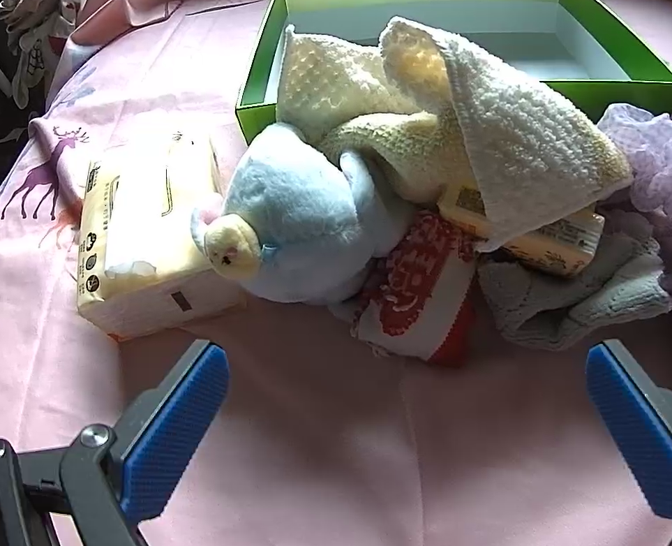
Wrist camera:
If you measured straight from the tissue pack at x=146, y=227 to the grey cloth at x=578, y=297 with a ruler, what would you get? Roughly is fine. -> 0.21 meters
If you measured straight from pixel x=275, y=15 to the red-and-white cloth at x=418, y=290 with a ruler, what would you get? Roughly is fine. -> 0.25 meters
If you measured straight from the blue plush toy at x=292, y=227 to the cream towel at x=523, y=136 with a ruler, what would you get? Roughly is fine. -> 0.09 meters
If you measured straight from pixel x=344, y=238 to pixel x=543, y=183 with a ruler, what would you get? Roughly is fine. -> 0.08 meters
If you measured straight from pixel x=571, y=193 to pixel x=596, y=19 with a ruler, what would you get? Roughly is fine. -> 0.23 meters
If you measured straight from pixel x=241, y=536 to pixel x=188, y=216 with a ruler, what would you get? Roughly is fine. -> 0.16 meters
